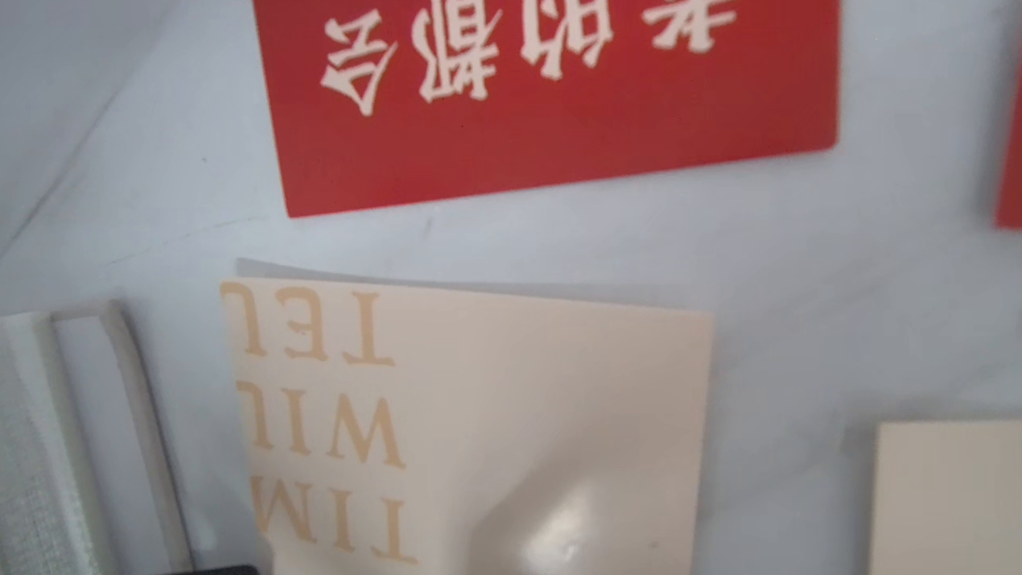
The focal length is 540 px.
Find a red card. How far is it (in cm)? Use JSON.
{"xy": [500, 43], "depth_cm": 8.7}
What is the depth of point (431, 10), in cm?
8.9
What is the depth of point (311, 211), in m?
0.102
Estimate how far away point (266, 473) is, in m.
0.117
